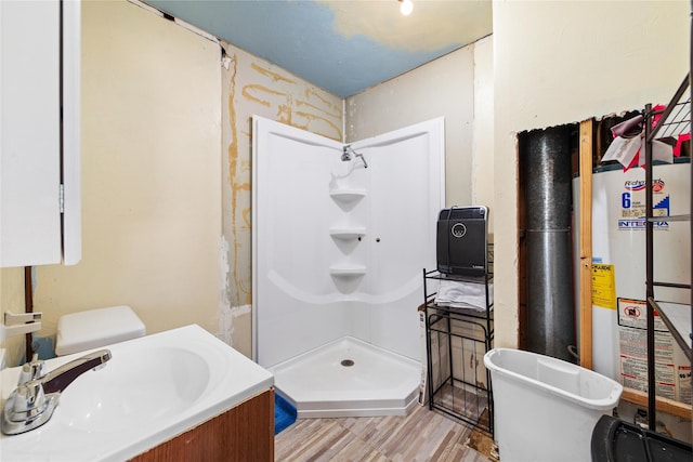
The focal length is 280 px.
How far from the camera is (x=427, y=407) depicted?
1.67m

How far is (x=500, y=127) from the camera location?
125 centimetres

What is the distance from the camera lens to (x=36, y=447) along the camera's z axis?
1.68 ft

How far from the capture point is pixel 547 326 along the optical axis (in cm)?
117

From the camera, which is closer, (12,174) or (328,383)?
(12,174)

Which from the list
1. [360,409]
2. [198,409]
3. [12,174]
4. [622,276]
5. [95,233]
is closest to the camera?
[12,174]

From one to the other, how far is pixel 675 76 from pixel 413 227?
1.37 m

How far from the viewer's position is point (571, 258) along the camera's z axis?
3.77ft

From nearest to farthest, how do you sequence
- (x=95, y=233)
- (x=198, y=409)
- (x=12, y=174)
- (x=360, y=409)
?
(x=12, y=174) → (x=198, y=409) → (x=95, y=233) → (x=360, y=409)

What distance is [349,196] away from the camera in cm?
236

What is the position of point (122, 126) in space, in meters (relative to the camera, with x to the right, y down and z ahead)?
(-1.10, -0.52, 1.37)

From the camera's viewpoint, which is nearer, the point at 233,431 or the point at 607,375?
the point at 233,431

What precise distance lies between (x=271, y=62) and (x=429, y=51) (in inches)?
42.9

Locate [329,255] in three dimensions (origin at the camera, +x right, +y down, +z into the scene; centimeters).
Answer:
(-14, 21, 235)

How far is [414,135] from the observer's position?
2.03m

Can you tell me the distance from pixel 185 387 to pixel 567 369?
1323 mm

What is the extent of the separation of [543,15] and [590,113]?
45 centimetres

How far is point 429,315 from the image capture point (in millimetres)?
1773

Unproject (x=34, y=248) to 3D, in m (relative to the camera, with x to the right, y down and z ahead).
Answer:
(-0.45, 0.03, 0.41)

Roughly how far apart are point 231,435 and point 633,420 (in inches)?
53.0

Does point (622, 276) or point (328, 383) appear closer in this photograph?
point (622, 276)

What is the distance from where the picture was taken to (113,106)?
135 centimetres

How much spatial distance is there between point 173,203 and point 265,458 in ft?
4.33
